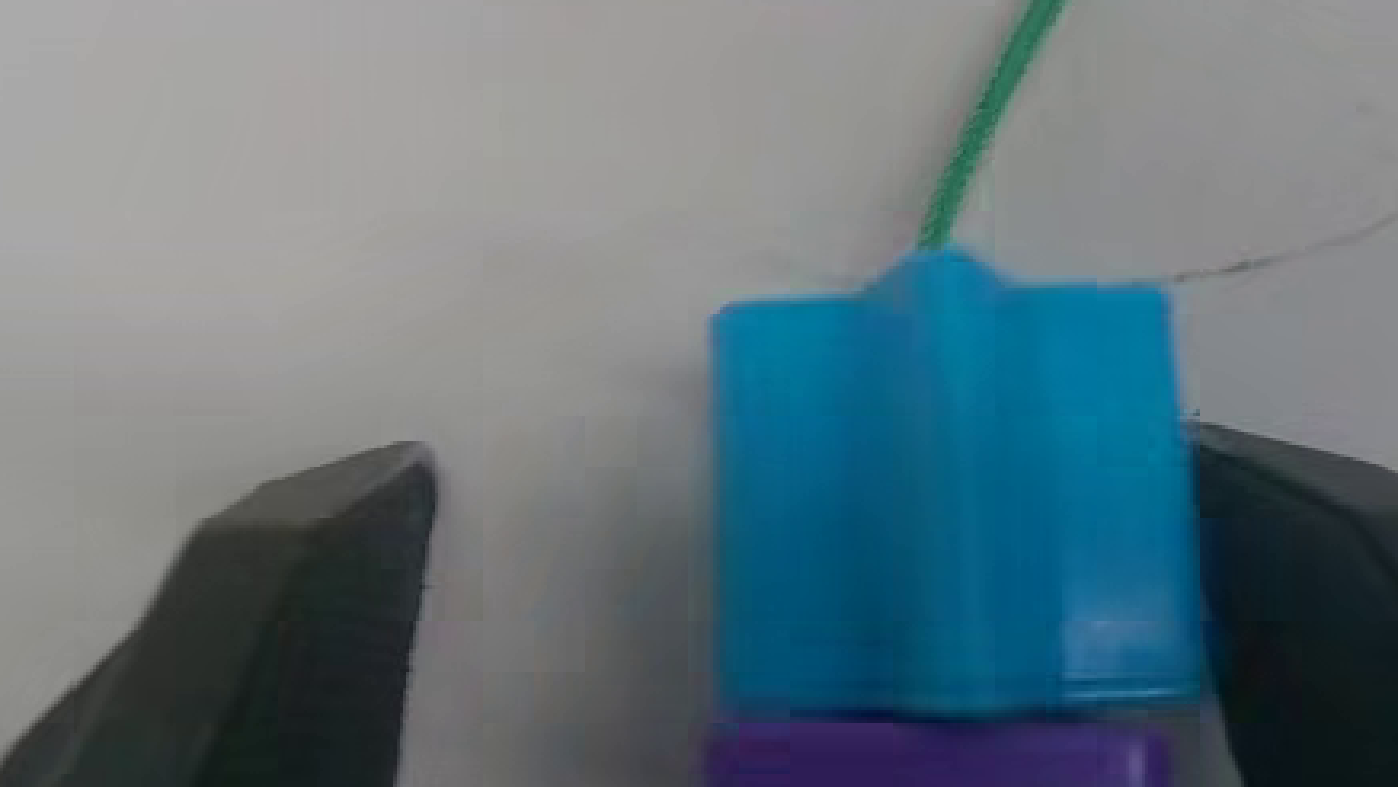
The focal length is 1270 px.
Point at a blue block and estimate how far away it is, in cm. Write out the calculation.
Pixel: (954, 475)
Opposite edges: (717, 488), (1187, 478)
Apparent span = √((1187 - 717)² + (488 - 478)²) = 470 px
Actual span ≈ 3.0 cm
Distance = focal length · actual span / apparent span = 1270 · 3.0 / 470 = 8.1 cm
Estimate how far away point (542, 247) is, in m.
0.116
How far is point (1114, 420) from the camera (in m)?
0.081
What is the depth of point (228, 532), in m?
0.077
